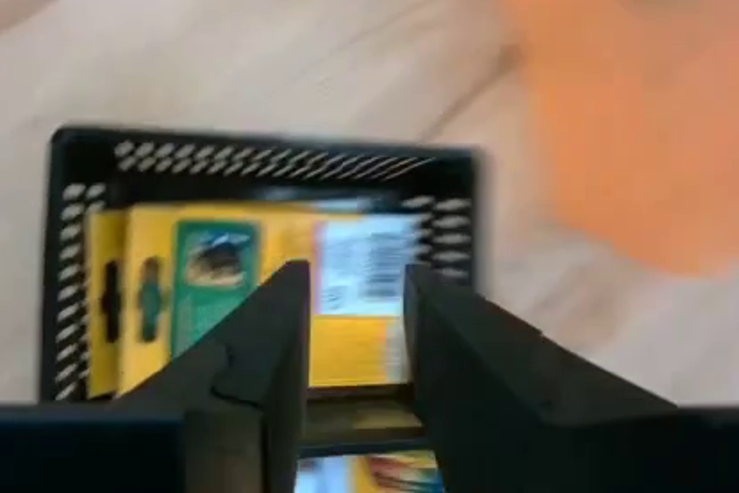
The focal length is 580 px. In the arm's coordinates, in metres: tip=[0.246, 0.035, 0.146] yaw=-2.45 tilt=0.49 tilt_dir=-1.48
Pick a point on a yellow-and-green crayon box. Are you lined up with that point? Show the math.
Yellow-and-green crayon box: pixel (211, 268)
Spot straight below the gripper: (245, 249)
Gap right in the picture: about -0.013 m
Gap up in the picture: about -0.008 m
Picture right, in the arm's axes = (cos(yaw), sin(yaw)) = (cos(-2.45), sin(-2.45)) = (-0.770, -0.638)
Picture up, in the arm's axes = (-sin(yaw), cos(yaw)) = (0.638, -0.770)
Move = gap right * picture right + gap up * picture up = -0.013 * (-0.770, -0.638) + (-0.008) * (0.638, -0.770) = (0.005, 0.014) m
New position = tip + move = (0.246, 0.035) + (0.005, 0.014) = (0.251, 0.049) m
Distance to move = sqrt(0.005^2 + 0.014^2) = 0.015 m
Lined up (within 0.02 m)? 0.015 < 0.02, so yes
